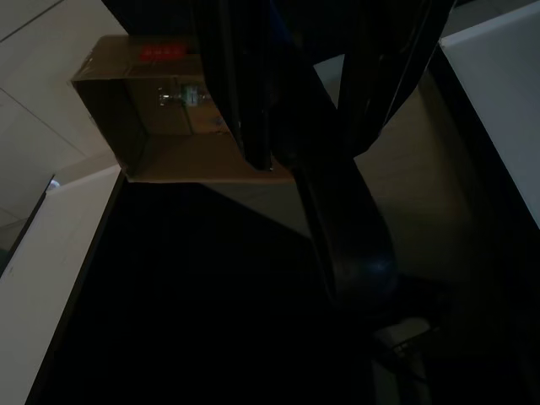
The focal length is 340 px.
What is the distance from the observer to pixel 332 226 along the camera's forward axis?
75 millimetres

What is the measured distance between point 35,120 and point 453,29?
0.980 meters

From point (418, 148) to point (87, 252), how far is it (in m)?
0.819

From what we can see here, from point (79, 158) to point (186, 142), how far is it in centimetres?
35.9

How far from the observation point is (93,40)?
2.251ft

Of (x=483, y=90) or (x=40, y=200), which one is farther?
(x=40, y=200)

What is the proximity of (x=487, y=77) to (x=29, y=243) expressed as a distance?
1188 mm

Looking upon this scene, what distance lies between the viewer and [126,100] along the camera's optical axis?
0.783 m

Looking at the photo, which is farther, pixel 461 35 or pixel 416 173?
pixel 416 173

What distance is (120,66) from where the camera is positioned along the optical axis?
63.3cm

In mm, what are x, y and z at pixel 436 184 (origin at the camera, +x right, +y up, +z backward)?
(451, 64, -908)

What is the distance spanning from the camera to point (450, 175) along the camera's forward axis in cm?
88.1

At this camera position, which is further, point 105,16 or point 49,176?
point 49,176

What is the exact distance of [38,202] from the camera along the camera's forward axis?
102.6 cm

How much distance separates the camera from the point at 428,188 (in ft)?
3.034

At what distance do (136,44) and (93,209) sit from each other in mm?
427

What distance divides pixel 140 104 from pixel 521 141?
77.4 cm

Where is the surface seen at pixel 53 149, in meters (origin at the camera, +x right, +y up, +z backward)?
(-0.607, 0.163, -0.932)

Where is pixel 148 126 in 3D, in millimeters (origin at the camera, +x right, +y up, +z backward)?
(-313, 209, -857)

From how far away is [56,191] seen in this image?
100.3 cm

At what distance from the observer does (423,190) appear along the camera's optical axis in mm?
929
